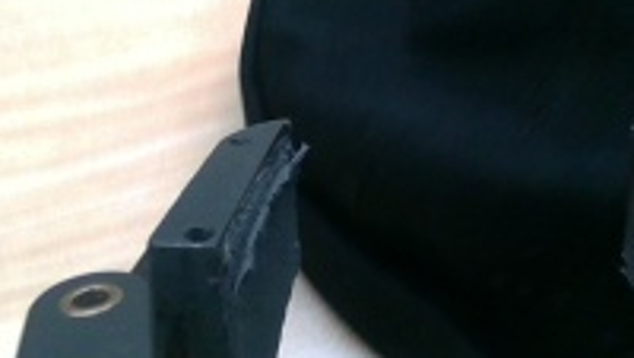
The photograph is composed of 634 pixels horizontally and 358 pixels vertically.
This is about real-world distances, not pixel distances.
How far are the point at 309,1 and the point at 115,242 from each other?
3.50 inches

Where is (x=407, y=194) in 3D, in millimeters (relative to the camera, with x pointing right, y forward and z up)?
(23, 169, -4)

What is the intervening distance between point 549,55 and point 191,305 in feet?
0.45

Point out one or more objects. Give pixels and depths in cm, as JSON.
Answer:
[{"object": "cap", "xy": [546, 20], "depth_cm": 17.9}]

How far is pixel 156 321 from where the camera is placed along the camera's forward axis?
67 mm

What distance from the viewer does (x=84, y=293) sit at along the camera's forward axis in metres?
0.07

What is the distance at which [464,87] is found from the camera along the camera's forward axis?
0.18 metres

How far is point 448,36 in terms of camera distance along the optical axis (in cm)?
18.8

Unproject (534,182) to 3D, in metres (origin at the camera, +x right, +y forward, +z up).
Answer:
(0.050, 0.155, -0.001)

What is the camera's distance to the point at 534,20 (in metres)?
0.18

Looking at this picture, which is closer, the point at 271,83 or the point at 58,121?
the point at 271,83

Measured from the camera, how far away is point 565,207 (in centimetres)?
15.0

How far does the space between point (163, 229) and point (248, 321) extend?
14mm

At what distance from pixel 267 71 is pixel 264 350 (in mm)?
125

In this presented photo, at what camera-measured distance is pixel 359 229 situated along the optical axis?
0.590 feet

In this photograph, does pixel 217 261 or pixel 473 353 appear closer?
pixel 217 261

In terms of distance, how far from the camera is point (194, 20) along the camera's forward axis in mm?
245

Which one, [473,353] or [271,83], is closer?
[473,353]
